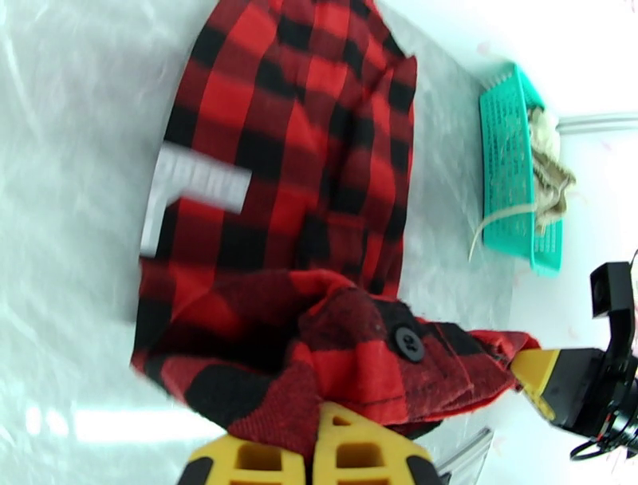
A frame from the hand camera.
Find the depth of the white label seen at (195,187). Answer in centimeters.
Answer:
22.7 centimeters.
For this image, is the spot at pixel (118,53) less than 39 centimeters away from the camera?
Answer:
Yes.
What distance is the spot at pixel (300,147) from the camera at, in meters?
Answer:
0.268 meters.
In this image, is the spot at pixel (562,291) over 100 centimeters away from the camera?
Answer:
No.
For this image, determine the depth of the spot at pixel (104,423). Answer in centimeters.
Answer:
19.4 centimeters.
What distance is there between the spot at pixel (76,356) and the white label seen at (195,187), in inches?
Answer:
6.1 inches.
